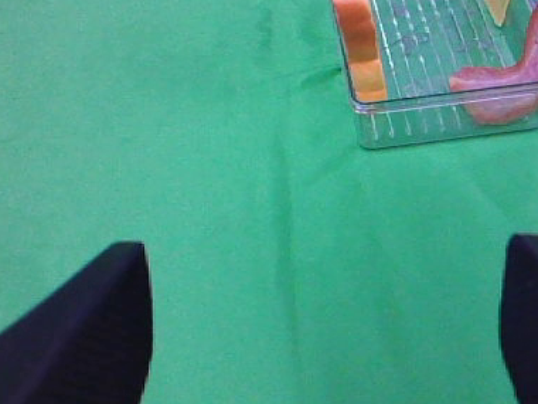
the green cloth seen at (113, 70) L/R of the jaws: left
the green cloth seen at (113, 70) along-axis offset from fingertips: 37.8 cm
